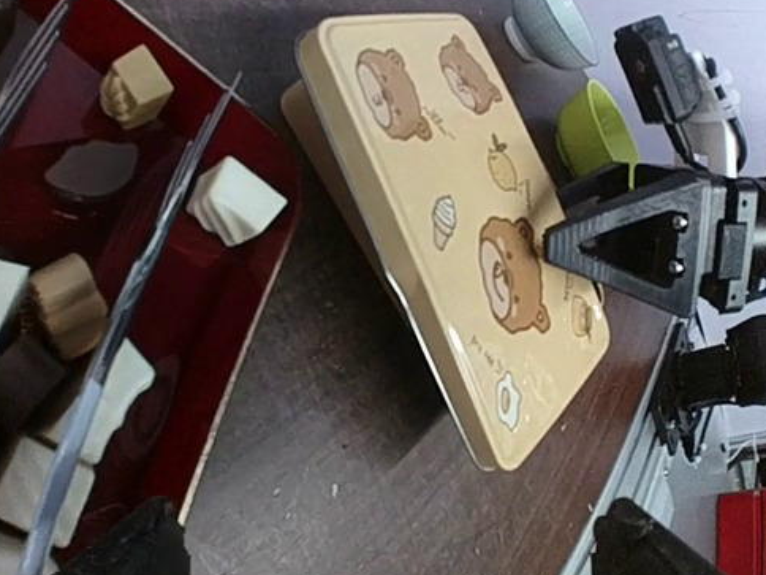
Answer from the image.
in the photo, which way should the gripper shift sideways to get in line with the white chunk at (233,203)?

left

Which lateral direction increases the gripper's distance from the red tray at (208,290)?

right

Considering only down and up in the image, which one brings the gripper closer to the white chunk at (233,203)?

up

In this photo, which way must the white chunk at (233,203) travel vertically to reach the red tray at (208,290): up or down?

down

